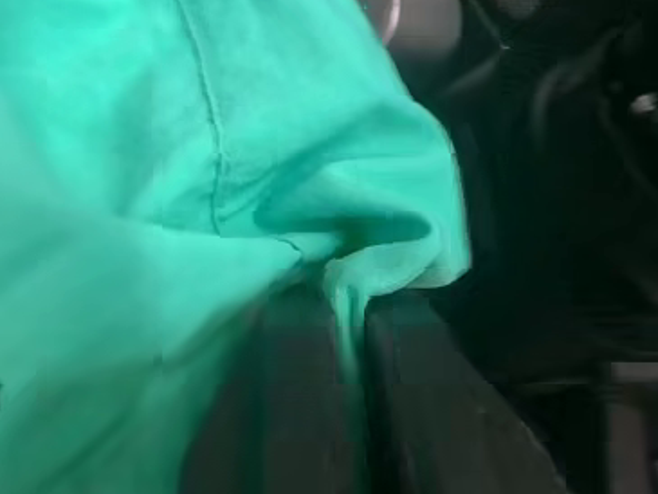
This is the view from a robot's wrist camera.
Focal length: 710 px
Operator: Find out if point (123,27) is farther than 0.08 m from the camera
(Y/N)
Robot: Y
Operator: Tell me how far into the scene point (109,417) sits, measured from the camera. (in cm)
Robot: About 8.0 cm from the camera.
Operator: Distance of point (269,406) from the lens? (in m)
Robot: Close to 0.070 m.
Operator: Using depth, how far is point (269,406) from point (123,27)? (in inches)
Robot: Approximately 2.5 in.
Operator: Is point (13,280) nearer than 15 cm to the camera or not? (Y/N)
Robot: Y
